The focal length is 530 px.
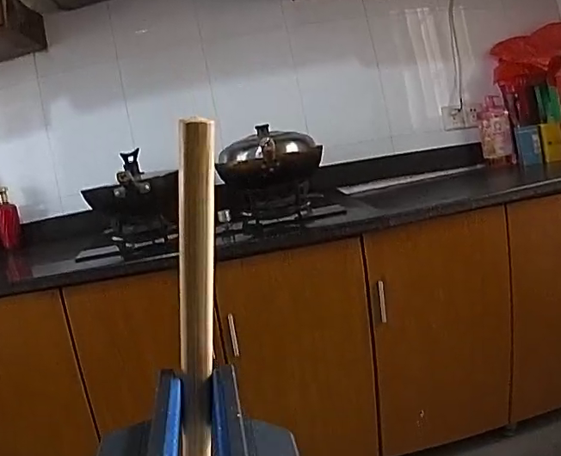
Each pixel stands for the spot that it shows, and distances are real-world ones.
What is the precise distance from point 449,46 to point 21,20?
1.48 meters

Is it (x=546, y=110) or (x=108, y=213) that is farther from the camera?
(x=546, y=110)

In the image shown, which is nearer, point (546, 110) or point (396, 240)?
point (396, 240)

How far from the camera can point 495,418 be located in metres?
1.42

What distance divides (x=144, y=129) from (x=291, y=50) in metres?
0.58

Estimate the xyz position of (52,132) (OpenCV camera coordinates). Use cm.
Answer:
(-78.3, -34.3, 171.5)

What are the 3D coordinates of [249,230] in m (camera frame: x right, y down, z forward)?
(-0.078, 0.005, 1.333)

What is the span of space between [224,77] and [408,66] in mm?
658

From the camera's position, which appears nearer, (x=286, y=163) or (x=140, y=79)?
(x=286, y=163)

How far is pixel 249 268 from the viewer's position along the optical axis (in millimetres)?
1268

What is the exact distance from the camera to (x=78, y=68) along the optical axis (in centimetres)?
169.9

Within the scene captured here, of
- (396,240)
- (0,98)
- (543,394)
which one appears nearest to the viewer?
(396,240)

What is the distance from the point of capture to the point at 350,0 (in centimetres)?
177.0

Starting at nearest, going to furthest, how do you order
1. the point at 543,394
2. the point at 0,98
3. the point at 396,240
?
the point at 396,240, the point at 543,394, the point at 0,98

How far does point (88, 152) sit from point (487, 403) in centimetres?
151.5

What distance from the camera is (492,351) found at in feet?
4.51

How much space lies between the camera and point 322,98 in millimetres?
1799

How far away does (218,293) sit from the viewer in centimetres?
127.1

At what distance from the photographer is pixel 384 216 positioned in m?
1.29

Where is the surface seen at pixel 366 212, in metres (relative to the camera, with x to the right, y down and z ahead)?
(0.222, -0.039, 1.365)

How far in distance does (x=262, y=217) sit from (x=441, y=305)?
0.53 meters

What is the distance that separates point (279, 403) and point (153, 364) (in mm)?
341

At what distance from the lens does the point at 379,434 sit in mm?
1382
